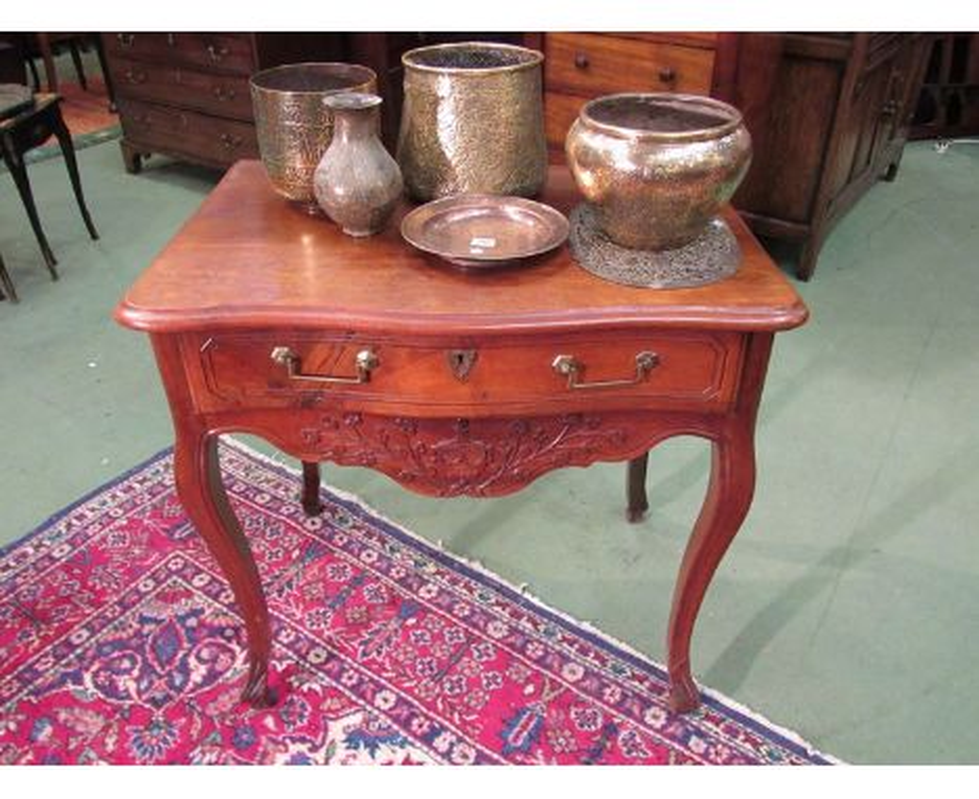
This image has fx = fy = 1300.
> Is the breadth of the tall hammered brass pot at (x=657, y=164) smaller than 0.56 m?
yes
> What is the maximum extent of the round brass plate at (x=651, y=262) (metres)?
0.23 m
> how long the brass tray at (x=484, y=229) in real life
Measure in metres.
0.24 m
